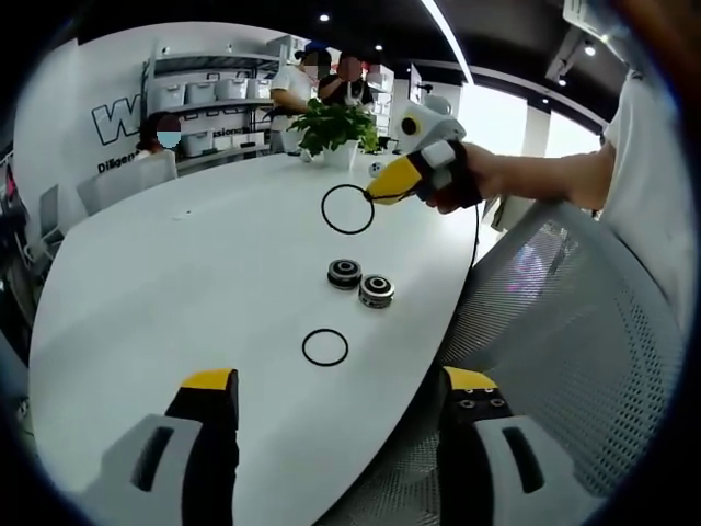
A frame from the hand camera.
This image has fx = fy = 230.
1. Estimate the real-world distance between point (296, 445) and point (392, 264). (in inches) A rough figure will do. Number only.
11
2. Measured from the camera, is point (503, 318) farther than point (392, 264)? Yes or no?
no
3. Is point (347, 107) more distant from the camera than 60 inches? Yes or no?
no
4. Report the depth value at point (321, 230). (in inches) A rough figure will do. Number only.
16
5. Give me the depth of point (394, 435). (in inches) A rough figure will do. Number only.
6
6. between point (426, 80) and point (296, 445) which is further from camera
point (426, 80)
